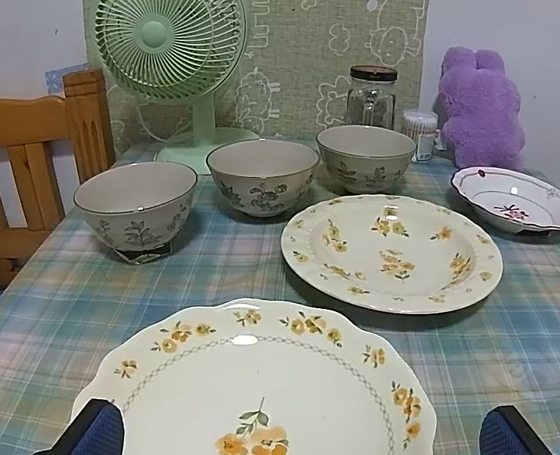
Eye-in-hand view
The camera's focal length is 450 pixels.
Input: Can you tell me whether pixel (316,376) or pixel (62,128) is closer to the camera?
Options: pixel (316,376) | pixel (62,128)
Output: pixel (316,376)
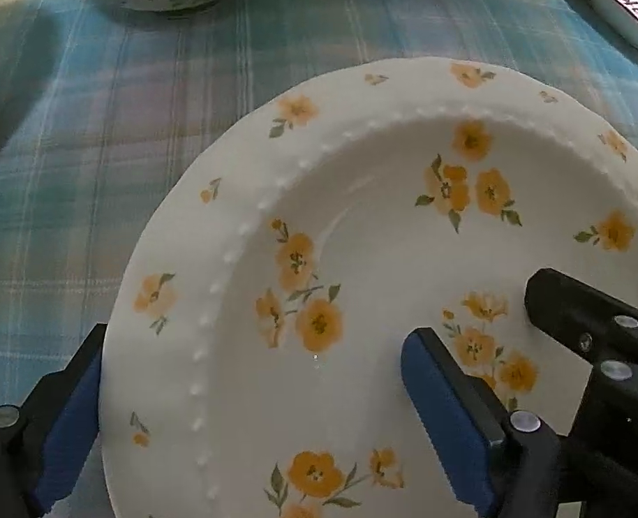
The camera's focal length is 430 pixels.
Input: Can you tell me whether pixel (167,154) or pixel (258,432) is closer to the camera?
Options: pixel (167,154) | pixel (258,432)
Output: pixel (258,432)
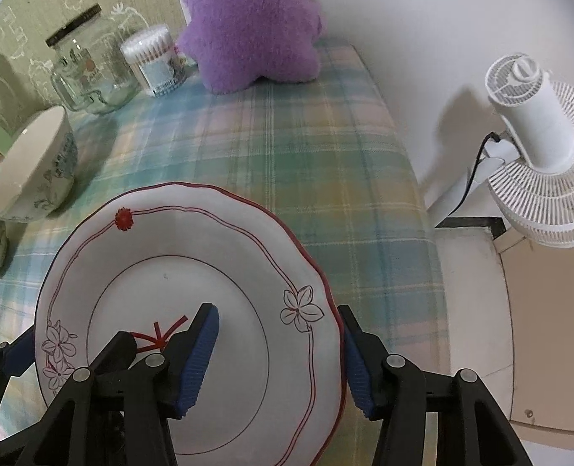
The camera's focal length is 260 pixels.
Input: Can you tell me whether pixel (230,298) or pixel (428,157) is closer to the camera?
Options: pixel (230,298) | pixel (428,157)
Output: pixel (230,298)
